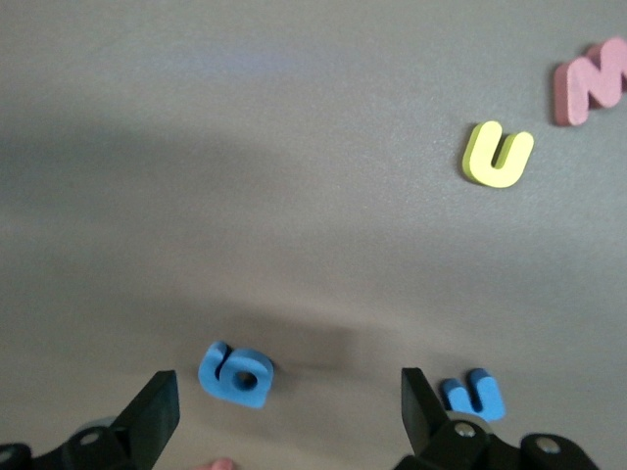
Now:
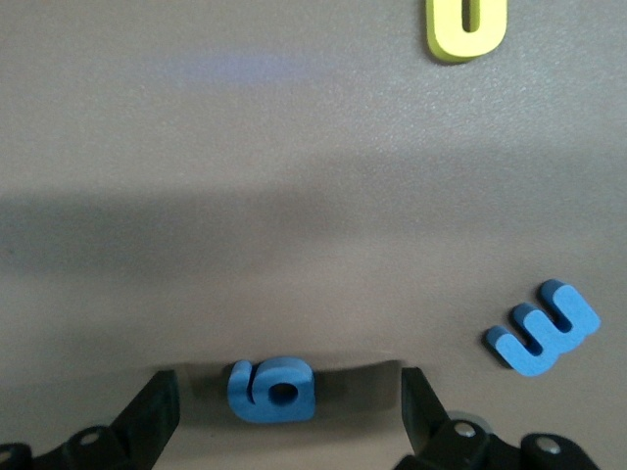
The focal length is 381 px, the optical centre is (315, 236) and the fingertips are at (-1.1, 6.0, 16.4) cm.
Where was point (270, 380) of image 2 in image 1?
[239, 366]
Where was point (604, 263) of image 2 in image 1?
[524, 371]
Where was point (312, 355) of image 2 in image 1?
[278, 358]
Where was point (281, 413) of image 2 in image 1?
[238, 396]
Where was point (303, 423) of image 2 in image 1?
[252, 409]
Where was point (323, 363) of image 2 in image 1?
[285, 367]
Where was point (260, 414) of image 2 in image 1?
[220, 390]
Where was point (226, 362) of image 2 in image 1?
[207, 338]
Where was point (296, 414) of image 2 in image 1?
[249, 400]
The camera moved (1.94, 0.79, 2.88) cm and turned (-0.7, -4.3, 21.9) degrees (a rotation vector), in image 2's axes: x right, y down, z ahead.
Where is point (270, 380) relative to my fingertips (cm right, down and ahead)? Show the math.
Match in image 1: (239, 366)
Lens distortion: small
Without the rotation = (239, 366) rotated by (0.7, 4.3, -21.9) degrees = (320, 373)
Shift in x = 320 − 270 = 50 px
Pixels from centre = 320 − 315 = 5 px
Depth = (focal length × move right − pixels from centre × move ahead) / shift = (381 × 1.94 − 5 × 2.88) / 50 = (739.14 − 14.4) / 50 = 724.74 / 50 = 14.5 cm
Right of the camera = (x − centre x) × depth / focal length = (270 − 315) × 14.5 / 381 = -1.7 cm
Down from the camera = (y − centre y) × depth / focal length = (380 − 236) × 14.5 / 381 = 5.5 cm
Offset = (right, down, depth) − fingertips = (-1.7, 5.5, 14.5) − (-1.1, 6.0, 16.4) = (-0.6, -0.5, -1.9) cm
Would closing now pinch that exact spot? yes
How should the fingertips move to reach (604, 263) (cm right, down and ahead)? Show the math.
Match in image 1: (524, 371)
Lens distortion: small, but the parallax is too slight for a reliable depth
Estimated depth ≈ 14.6 cm
Right of the camera ≈ 11.3 cm
Down from the camera ≈ 1.1 cm
Offset = (right, down, depth) − fingertips = (11.3, 1.1, 14.6) − (-1.1, 6.0, 16.4) = (12.4, -4.9, -1.8) cm
Would closing now pinch that exact spot? no
